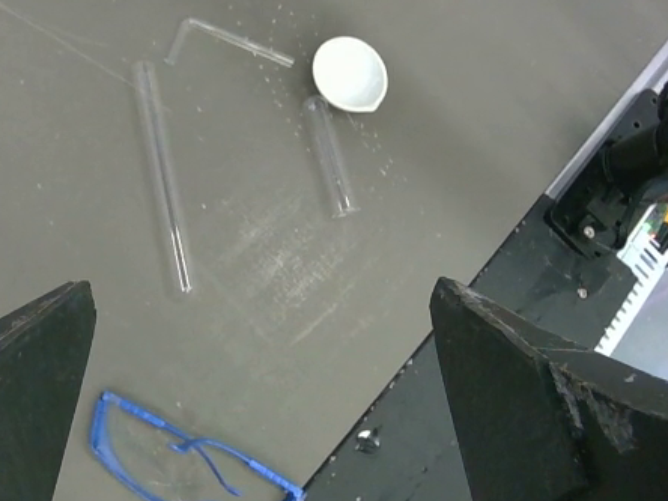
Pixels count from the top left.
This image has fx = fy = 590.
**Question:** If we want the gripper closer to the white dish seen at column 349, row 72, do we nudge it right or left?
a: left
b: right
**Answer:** b

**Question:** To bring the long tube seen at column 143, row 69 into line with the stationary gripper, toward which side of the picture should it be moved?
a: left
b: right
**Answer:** b

